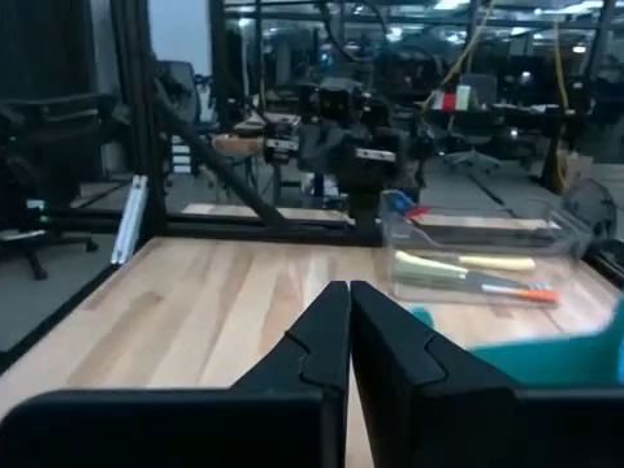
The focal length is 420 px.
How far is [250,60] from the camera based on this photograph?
3.321 meters

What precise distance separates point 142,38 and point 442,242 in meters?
0.571

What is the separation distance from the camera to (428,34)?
3.698m

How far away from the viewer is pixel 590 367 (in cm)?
36.3

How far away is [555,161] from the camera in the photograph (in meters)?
3.505

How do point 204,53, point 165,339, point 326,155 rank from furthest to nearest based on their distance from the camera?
1. point 204,53
2. point 326,155
3. point 165,339

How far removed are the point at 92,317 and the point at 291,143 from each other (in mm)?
322

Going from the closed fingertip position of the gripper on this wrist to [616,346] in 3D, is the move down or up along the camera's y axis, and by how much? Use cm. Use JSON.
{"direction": "down", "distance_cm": 7.8}

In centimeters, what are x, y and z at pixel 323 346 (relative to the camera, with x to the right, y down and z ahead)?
(0.2, 1.9, 7.1)

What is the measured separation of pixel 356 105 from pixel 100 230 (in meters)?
0.497

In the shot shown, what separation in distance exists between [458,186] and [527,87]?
3.871ft

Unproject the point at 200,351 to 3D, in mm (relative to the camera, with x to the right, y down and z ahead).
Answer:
(-117, 124, 448)

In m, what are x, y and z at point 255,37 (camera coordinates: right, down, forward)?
(-0.436, -1.524, 3.270)

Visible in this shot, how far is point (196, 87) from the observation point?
7.183ft

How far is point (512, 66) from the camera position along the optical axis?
3.715m

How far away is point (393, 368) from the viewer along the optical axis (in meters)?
0.071

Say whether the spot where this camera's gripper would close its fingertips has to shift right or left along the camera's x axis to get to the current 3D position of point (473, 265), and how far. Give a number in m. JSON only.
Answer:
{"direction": "right", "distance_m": 0.238}

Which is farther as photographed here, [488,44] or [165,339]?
[488,44]

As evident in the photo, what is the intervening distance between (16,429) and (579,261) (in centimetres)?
79.7

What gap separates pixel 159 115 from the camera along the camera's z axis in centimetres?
66.3

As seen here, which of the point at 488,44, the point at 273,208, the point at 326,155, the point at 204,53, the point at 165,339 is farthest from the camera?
the point at 488,44

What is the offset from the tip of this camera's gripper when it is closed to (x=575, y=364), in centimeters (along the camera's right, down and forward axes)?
(21.8, 9.6, 25.4)

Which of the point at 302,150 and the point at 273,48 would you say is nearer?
the point at 302,150

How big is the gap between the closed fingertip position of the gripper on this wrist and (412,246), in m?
0.622

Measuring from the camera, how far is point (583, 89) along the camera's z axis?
11.691ft
